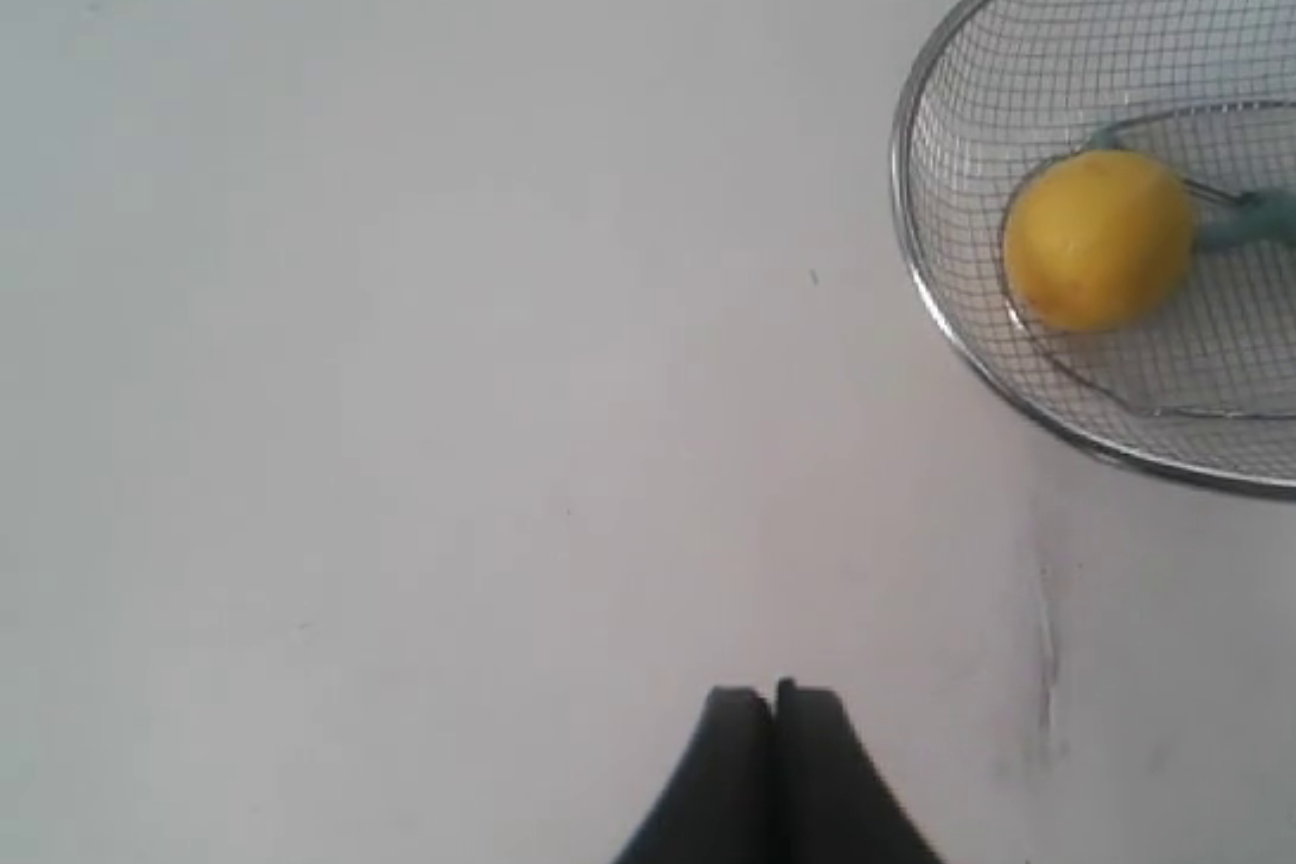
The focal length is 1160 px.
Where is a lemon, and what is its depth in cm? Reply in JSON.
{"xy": [1100, 229], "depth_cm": 36.0}
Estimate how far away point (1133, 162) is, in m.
0.37
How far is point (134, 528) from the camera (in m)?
0.37
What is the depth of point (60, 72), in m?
0.42
